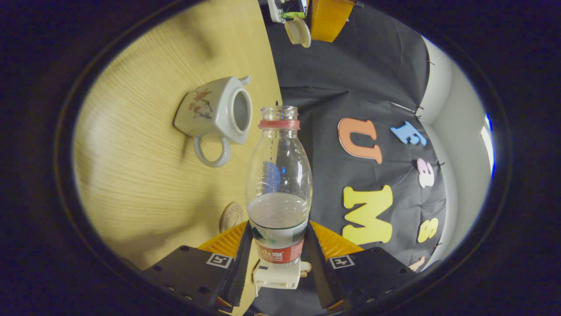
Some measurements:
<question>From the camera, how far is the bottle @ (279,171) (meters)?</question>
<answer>It's 0.097 meters away.</answer>
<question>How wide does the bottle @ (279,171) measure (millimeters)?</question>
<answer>It's about 50 millimeters across.</answer>
